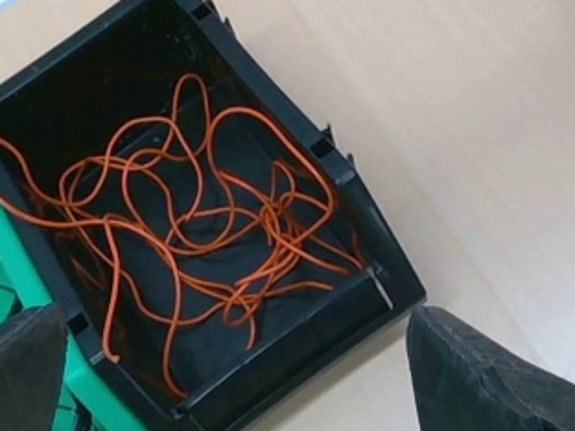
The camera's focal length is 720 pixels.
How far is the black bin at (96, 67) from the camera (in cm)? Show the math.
Real span ≈ 18.0 cm
Edge pixels: (65, 41), (304, 380)
Apparent span = √((304 − 65)² + (380 − 41)²) = 415 px
Depth = focal length × real span ÷ apparent span = 720 × 18.0 ÷ 415 = 31.2 cm
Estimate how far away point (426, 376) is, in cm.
13.3
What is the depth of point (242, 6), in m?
0.404
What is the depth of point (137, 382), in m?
0.268
